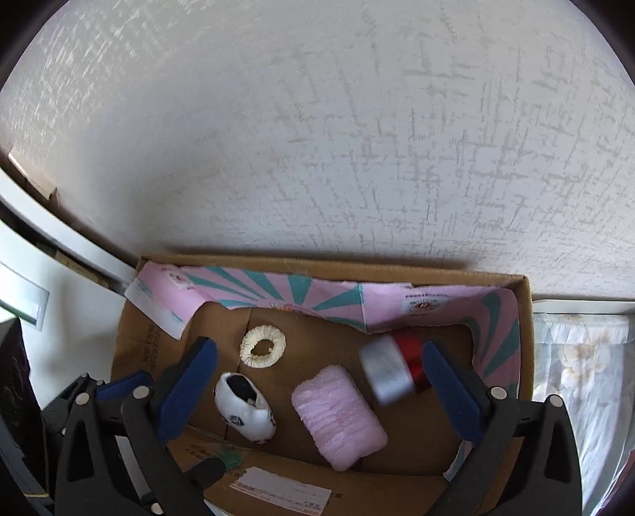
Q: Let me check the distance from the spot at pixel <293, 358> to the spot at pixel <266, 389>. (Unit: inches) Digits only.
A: 1.6
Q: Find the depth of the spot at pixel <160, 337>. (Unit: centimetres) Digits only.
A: 23.4
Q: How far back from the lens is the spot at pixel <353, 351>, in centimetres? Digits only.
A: 20.8
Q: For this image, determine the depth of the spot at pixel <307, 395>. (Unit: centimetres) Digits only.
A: 18.0
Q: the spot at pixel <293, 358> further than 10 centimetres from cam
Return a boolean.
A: true
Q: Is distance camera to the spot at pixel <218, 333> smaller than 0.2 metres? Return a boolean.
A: false
